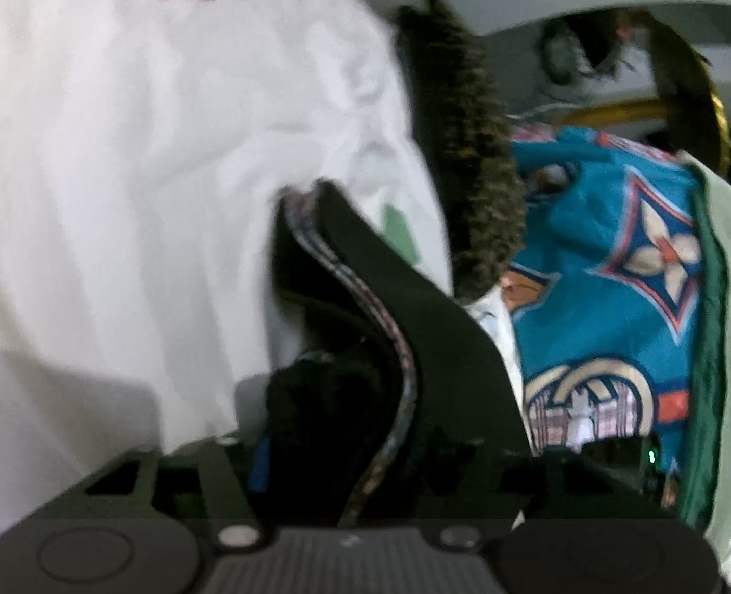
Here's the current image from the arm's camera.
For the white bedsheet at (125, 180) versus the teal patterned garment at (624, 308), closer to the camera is the white bedsheet.
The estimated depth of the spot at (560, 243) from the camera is 48.2 cm.
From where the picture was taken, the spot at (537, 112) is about 74.3 cm away.
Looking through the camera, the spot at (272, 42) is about 19.2 cm away.
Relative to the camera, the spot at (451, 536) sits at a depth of 5.9 cm.
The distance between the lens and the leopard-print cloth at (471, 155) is 30.4 cm.
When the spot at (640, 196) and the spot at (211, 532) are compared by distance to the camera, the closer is the spot at (211, 532).
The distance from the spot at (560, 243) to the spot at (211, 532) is 53.8 cm.
